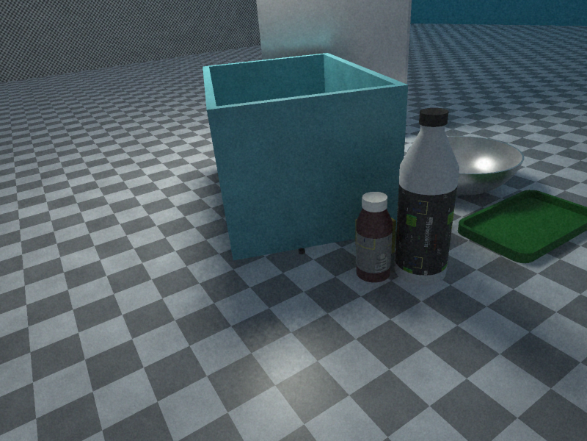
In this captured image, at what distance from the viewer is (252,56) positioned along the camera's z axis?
2.637 meters

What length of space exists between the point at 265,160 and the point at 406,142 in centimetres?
55.9

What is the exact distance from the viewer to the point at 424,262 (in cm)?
50.5

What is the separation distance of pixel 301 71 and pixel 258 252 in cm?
44.2

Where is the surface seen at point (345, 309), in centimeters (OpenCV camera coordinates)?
(6.3, 10.6, 49.3)

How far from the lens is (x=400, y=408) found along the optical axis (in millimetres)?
373

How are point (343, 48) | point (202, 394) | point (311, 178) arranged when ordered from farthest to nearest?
point (343, 48) > point (311, 178) > point (202, 394)

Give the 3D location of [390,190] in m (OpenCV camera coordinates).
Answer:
(0.142, -0.044, 0.603)

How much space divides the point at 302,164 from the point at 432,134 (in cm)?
17.6

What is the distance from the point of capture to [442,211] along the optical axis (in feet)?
1.548

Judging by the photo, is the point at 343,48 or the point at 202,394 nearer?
the point at 202,394

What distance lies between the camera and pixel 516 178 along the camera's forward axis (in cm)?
77.3

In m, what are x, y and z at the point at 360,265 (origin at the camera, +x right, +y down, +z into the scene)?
(0.087, 0.058, 0.532)

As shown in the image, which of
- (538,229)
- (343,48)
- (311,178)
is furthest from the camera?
(343,48)

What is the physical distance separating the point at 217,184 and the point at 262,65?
0.257 metres

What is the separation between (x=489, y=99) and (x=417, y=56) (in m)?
0.977

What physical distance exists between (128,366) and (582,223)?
629mm

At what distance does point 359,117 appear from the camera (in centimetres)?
54.1

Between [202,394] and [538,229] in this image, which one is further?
[538,229]

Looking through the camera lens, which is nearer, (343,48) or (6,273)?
(6,273)

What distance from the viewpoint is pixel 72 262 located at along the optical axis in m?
0.633

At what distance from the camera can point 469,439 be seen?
34.2 centimetres

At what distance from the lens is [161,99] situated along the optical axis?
1.657m
